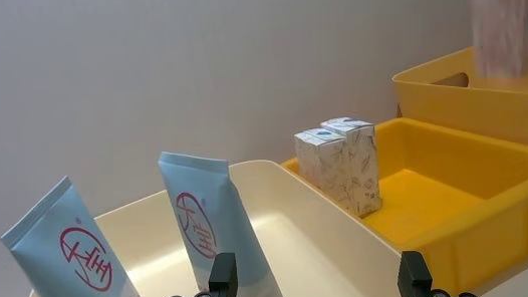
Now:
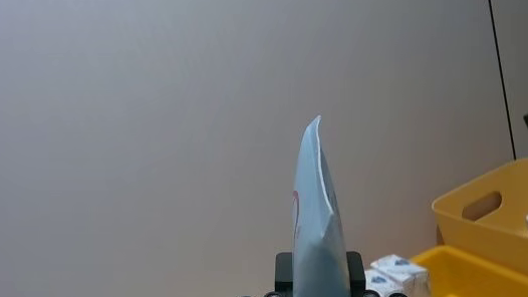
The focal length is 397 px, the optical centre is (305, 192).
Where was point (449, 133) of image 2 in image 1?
[417, 2]
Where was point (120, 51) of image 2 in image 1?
out of view
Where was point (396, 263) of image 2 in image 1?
[344, 120]
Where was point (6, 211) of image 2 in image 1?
out of view
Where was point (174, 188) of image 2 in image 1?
[114, 27]
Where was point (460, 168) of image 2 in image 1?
[427, 42]
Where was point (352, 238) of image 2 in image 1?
[308, 105]
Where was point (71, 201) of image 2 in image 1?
[0, 27]
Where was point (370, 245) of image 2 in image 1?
[327, 115]
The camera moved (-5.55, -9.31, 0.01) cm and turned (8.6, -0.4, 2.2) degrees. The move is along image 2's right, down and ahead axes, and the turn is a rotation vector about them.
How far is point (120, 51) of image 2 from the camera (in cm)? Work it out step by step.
Match in image 1: out of view, so can't triangulate
Depth ≈ 37.5 cm
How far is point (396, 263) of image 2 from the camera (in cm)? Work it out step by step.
Match in image 1: (344, 120)
Lens distortion: small
Corrected for the turn = (344, 120) rotated by (-8.6, 0.4, -2.2) degrees = (345, 179)
Disparity in y = 179 − 263 = -84 px
Pixels from centre = 179 − 192 = -13 px
Depth = (focal length × move down − pixels from centre × move ahead) / disparity = (397 × (-9.31) − (-13) × 0.01) / (-84) = (-3696.07 − (-0.13)) / (-84) = -3695.94 / (-84) = 44.0 cm
